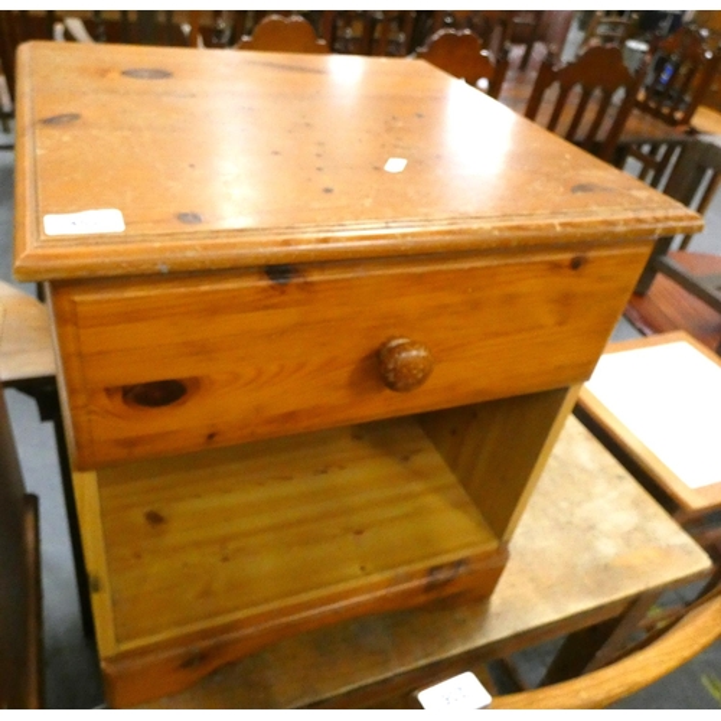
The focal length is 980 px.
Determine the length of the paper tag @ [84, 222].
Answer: 5.0 cm
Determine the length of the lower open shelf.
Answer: 35.6 cm
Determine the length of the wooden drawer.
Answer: 39.5 cm
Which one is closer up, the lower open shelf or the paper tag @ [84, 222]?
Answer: The paper tag
